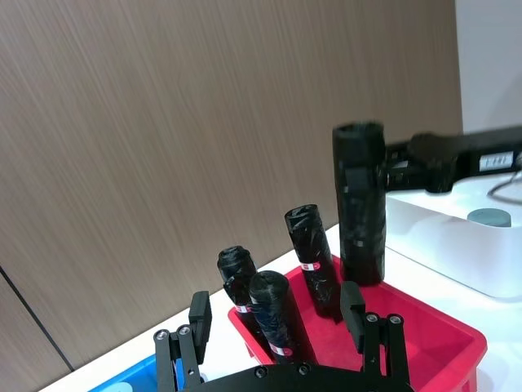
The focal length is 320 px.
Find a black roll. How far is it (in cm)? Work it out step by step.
Location: (274, 306)
Endpoints: (260, 327), (298, 313)
Span in the image = √((298 - 260)² + (327 - 313)²) = 40 px
True span ≈ 3.9 cm
Distance = focal length × true span / span in the image = 320 × 3.9 / 40 = 31.2 cm
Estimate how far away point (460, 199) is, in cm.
60.8
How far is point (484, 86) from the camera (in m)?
0.754
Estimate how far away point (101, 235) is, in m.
0.496
